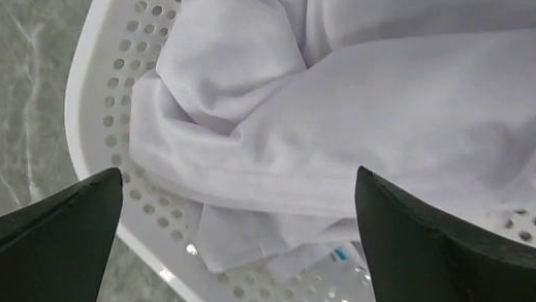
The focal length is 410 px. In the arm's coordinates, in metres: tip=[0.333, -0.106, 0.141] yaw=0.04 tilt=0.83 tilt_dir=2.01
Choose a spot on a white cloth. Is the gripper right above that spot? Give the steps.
White cloth: at (333, 48)
Going straight down, the gripper lands at: (297, 147)
Gap right in the image ~ 0.016 m
Gap up in the image ~ 0.052 m
Image right, in the arm's axes = (cos(yaw), sin(yaw)) = (cos(0.04), sin(0.04)) = (0.999, 0.040)
Image up, in the arm's axes = (-sin(yaw), cos(yaw)) = (-0.040, 0.999)
Move = gap right * image right + gap up * image up = 0.016 * (0.999, 0.040) + 0.052 * (-0.040, 0.999) = (0.014, 0.053) m
New position = tip + move = (0.333, -0.106) + (0.014, 0.053) = (0.347, -0.053) m
Length of the move = sqrt(0.014**2 + 0.053**2) = 0.055 m
Lined up (within 0.02 m)? 0.055 >= 0.02, so no
